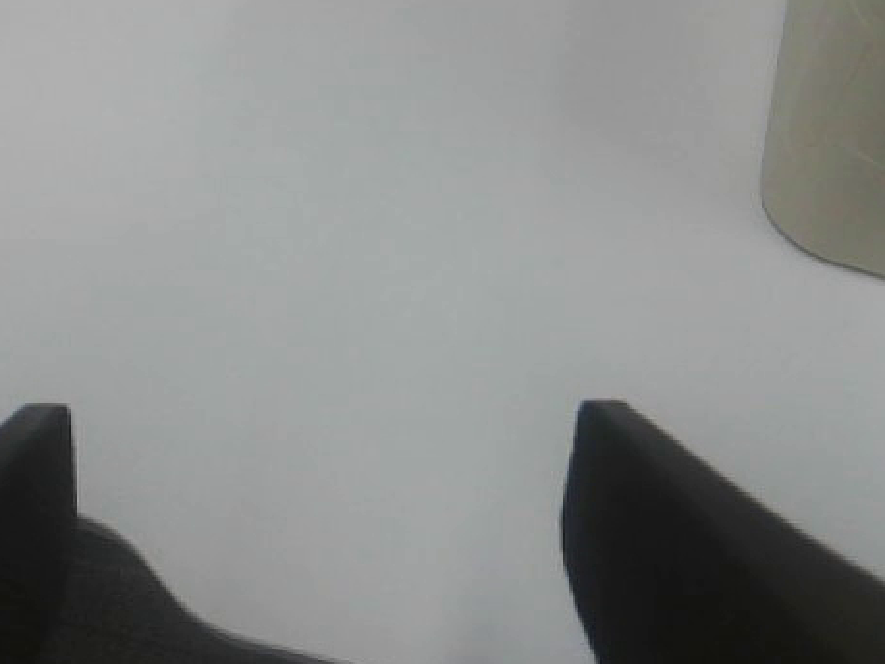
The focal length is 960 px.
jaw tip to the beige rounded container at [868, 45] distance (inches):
9.9
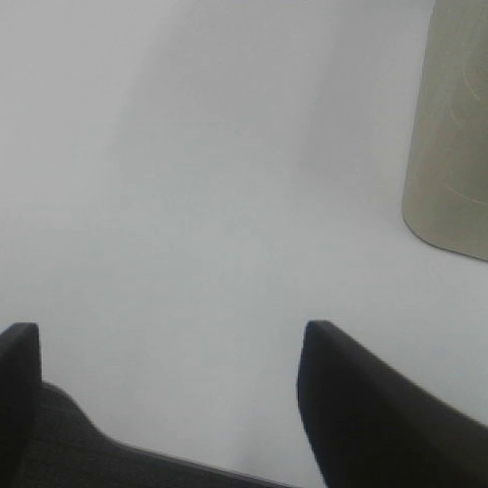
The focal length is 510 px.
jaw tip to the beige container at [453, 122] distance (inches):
10.0
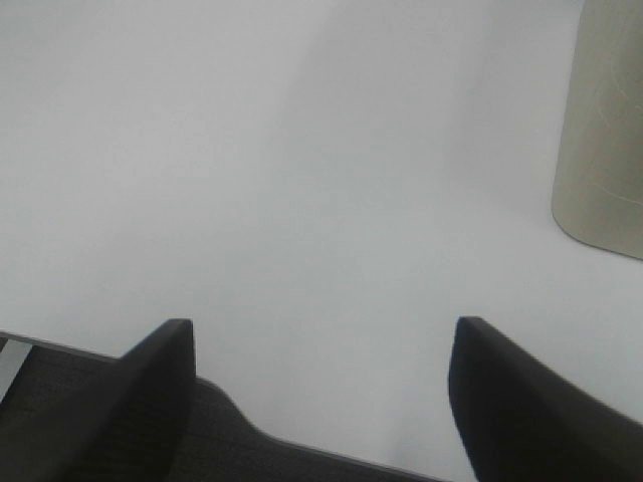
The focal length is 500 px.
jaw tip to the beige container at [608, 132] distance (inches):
9.9
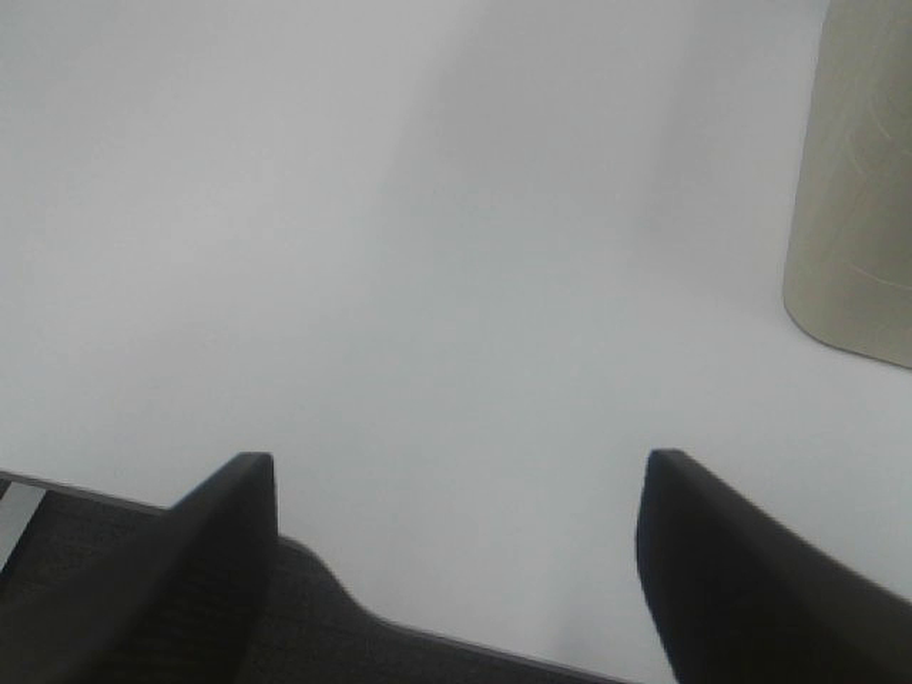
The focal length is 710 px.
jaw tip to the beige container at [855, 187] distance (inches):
10.0
